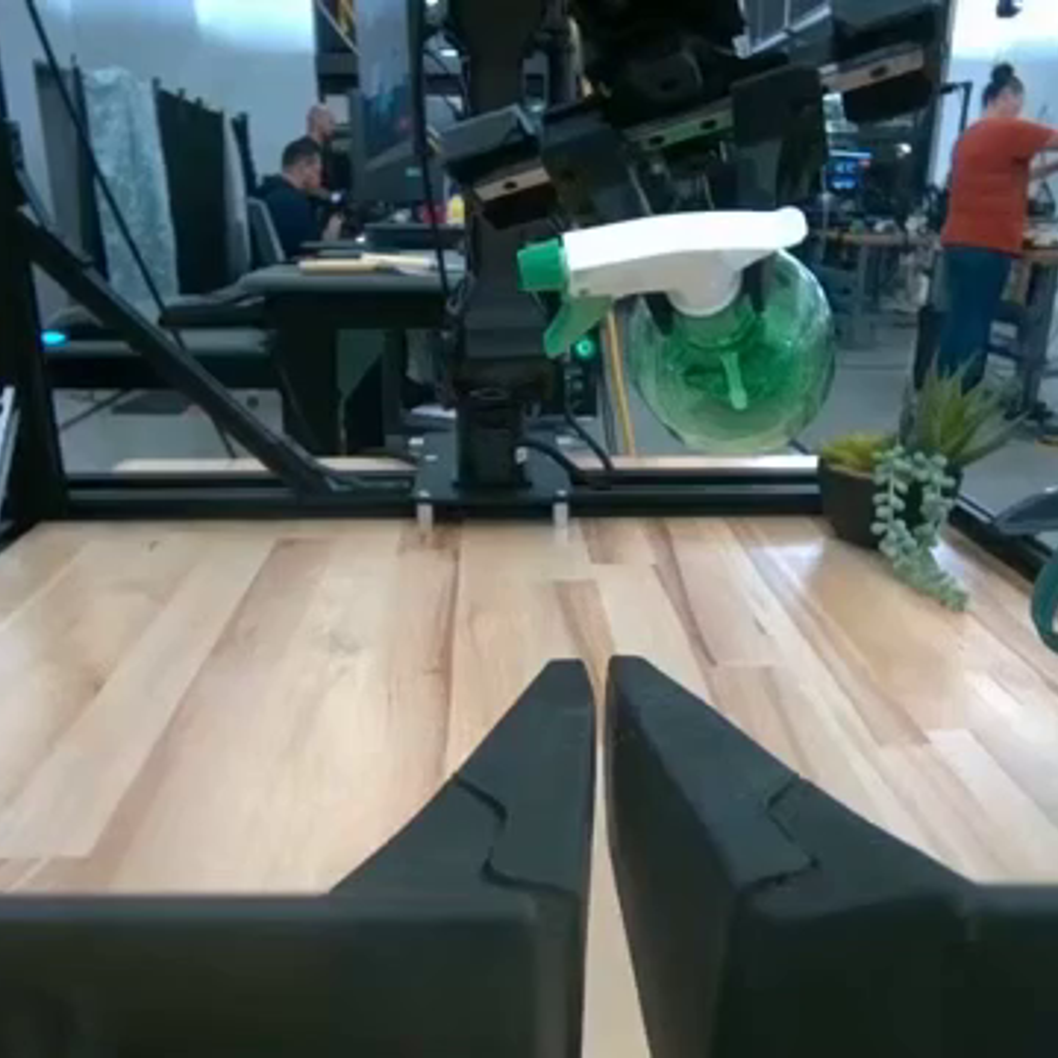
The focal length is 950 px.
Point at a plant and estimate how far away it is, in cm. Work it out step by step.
Position in the image: (906, 468)
Endpoints: (909, 449), (924, 593)
Size in pixels = sqrt((924 - 909)^2 + (593 - 449)^2) = 145 px
True size: about 10.2 cm
Distance = focal length * true size / size in pixels = 950 * 10.2 / 145 = 66.8 cm
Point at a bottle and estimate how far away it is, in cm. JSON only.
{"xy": [730, 368], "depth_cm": 36.8}
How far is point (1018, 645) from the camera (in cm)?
55.0
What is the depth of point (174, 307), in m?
1.344
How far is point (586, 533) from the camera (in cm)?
72.9
